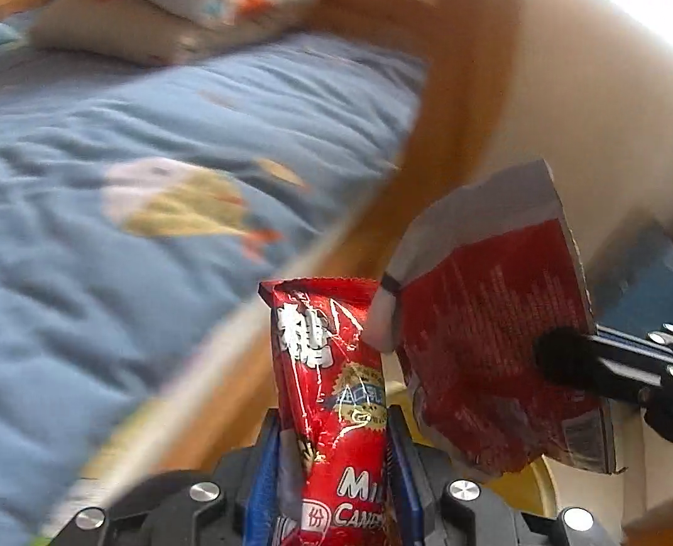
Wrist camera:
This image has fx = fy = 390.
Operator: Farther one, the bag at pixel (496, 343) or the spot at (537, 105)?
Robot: The spot at (537, 105) is the farther one.
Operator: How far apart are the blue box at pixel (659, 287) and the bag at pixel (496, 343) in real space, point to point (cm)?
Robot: Roughly 93.3 cm in a straight line.
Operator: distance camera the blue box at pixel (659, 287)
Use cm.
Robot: 69.6 cm, roughly.
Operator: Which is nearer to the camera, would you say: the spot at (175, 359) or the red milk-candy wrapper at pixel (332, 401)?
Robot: The closer one is the red milk-candy wrapper at pixel (332, 401).
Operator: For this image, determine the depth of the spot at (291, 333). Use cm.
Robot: 11.8 cm.
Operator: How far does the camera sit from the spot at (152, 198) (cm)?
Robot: The camera is 28.5 cm from the spot at (152, 198).
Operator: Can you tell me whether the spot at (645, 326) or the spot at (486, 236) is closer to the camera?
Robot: It looks like the spot at (486, 236) is nearer.
